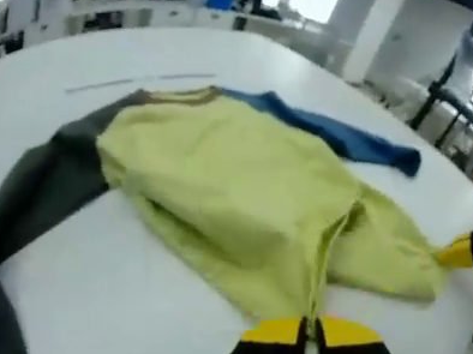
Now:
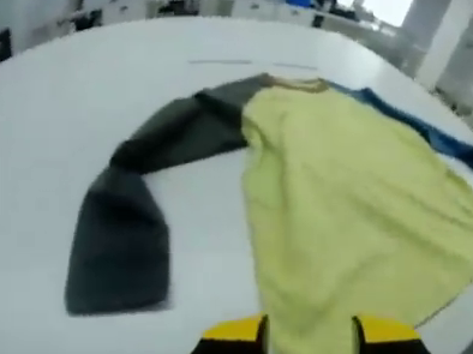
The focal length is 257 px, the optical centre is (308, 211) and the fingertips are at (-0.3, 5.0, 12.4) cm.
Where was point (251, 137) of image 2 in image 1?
[113, 176]
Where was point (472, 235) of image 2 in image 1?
[402, 271]
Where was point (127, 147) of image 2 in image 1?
out of view
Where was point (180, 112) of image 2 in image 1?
[30, 168]
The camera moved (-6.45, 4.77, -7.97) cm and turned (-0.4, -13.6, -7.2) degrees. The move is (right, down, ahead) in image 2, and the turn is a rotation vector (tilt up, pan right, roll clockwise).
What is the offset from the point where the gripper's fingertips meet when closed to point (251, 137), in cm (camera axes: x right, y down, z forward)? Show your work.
Match in image 1: (113, 176)
Lens distortion: too large to triangulate
Depth by eye ≈ 27.4 cm
Right of the camera ≈ -6.4 cm
Down from the camera ≈ -8.3 cm
Offset = (right, down, depth) − fingertips = (-6.4, -8.3, 27.4) − (-0.3, 5.0, 12.4) = (-6.1, -13.3, 15.0) cm
Would closing now pinch that exact spot? no
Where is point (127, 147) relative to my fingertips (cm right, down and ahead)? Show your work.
Match in image 1: out of view, so can't triangulate
Depth by eye ≈ 19.5 cm
Right of the camera ≈ -17.3 cm
Down from the camera ≈ -6.2 cm
Offset = (right, down, depth) − fingertips = (-17.3, -6.2, 19.5) − (-0.3, 5.0, 12.4) = (-17.0, -11.2, 7.1) cm
Would closing now pinch that exact spot? no
